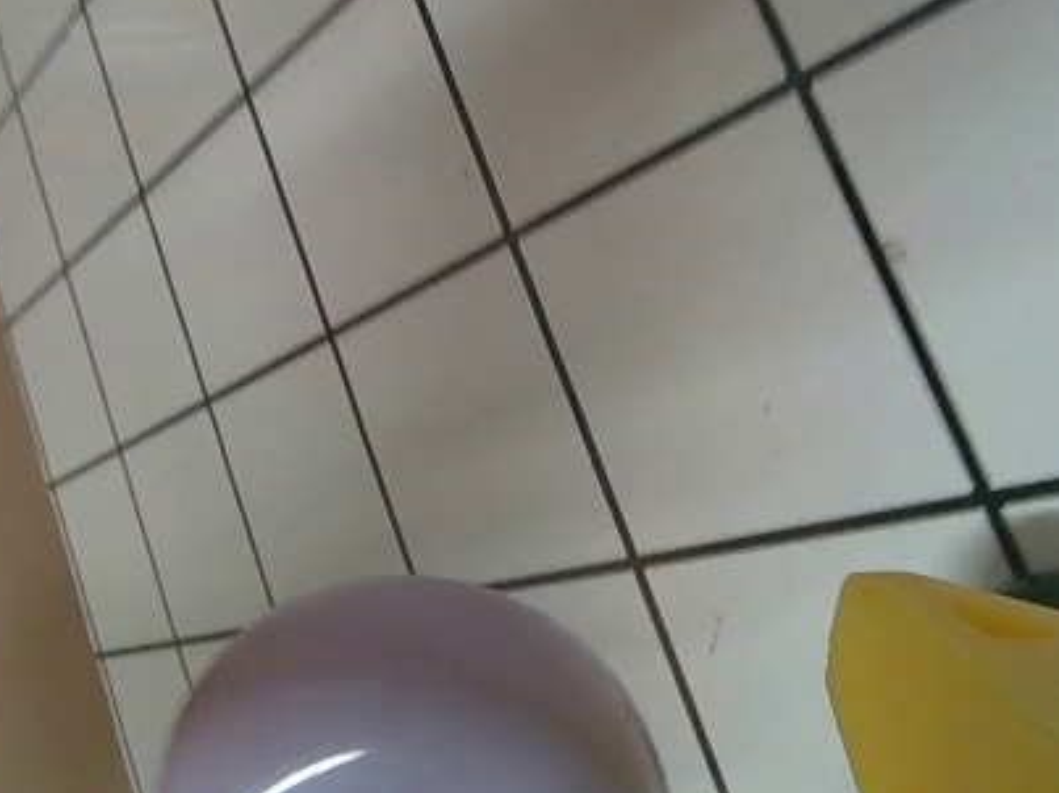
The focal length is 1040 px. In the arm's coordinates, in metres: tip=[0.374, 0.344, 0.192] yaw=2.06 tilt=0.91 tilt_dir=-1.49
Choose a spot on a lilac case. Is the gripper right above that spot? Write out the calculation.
Lilac case: at (421, 726)
Spot straight below the gripper: (405, 631)
Error right in the image ≈ 0.004 m
Error up in the image ≈ -0.007 m
Image right, in the arm's axes = (cos(yaw), sin(yaw)) = (cos(2.06), sin(2.06)) = (-0.470, 0.883)
Image up, in the arm's axes = (-sin(yaw), cos(yaw)) = (-0.883, -0.470)
Move = error right × image right + error up × image up = 0.004 × (-0.470, 0.883) + (-0.007) × (-0.883, -0.470) = (0.004, 0.007) m
New position = tip + move = (0.374, 0.344) + (0.004, 0.007) = (0.378, 0.351) m
Length of the move = √(0.004² + 0.007²) = 0.008 m
Lined up (within 0.02 m)? 0.008 < 0.02, so yes
